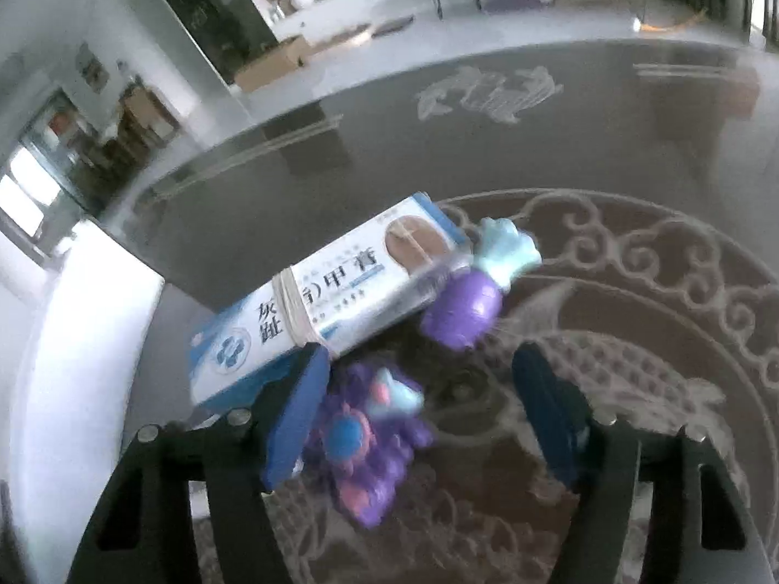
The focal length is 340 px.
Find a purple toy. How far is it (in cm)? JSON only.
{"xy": [465, 310], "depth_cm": 12.2}
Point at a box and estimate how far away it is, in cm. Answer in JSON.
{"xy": [292, 55], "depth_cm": 205.4}
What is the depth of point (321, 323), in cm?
13.5
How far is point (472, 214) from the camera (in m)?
0.18
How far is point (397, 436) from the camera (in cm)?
11.4
